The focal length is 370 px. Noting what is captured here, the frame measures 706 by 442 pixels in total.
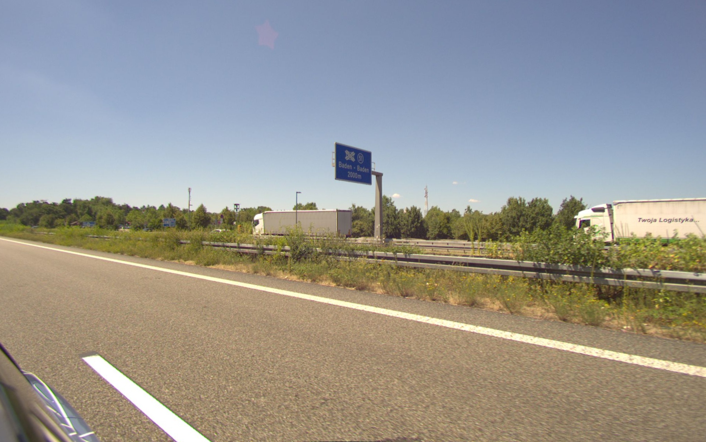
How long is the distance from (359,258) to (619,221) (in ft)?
90.9

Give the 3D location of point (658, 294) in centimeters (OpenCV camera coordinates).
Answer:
(485, 113, 572)

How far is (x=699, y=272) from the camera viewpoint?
5.51 meters

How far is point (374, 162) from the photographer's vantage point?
1274 inches

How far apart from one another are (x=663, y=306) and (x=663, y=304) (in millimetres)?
277

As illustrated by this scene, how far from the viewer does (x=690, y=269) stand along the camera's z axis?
5848 millimetres

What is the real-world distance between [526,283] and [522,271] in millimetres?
289

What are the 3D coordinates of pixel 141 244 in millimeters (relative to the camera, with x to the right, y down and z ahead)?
(-11239, 1286, 19971)

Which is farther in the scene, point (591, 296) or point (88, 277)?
point (88, 277)

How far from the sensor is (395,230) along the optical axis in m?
51.7

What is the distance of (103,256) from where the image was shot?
720 inches

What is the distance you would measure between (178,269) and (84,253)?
12.0m

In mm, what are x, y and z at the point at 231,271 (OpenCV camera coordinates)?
(-3706, 1606, 11693)

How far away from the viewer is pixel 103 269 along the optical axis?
41.5ft

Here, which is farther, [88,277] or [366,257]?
[88,277]

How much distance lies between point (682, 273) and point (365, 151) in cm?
2806

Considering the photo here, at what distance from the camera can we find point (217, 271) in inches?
459

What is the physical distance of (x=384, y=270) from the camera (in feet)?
28.1

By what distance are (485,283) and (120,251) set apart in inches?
740

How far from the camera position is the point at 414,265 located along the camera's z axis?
8605 millimetres

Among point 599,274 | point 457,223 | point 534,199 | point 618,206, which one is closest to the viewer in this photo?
point 599,274

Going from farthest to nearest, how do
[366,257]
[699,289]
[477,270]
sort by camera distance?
[366,257] > [477,270] > [699,289]

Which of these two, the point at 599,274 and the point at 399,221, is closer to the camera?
the point at 599,274
